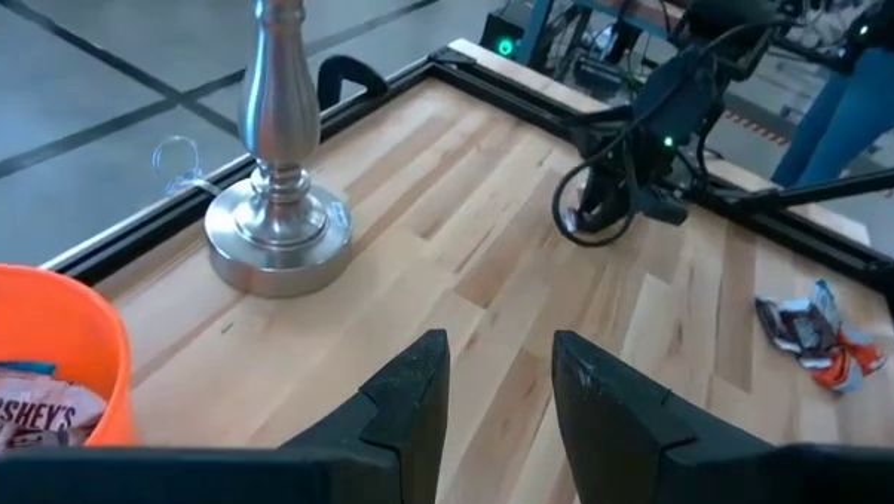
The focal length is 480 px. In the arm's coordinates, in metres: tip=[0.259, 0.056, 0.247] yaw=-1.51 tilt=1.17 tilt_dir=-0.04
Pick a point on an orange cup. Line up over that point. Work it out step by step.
Orange cup: at (51, 321)
Spot straight below the gripper: below the image
Gap right in the image ≈ -0.210 m
Gap up in the image ≈ 0.109 m
Image right, in the arm's axes = (cos(yaw), sin(yaw)) = (cos(-1.51), sin(-1.51)) = (0.061, -0.998)
Image up, in the arm's axes = (-sin(yaw), cos(yaw)) = (0.998, 0.061)
Move = gap right × image right + gap up × image up = -0.210 × (0.061, -0.998) + 0.109 × (0.998, 0.061) = (0.096, 0.216) m
Target = tip + move = (0.259, 0.056) + (0.096, 0.216) = (0.355, 0.272) m
Length of the move = √(0.096² + 0.216²) = 0.236 m
Lined up already (within 0.02 m)? 0.236 ≥ 0.02, so no
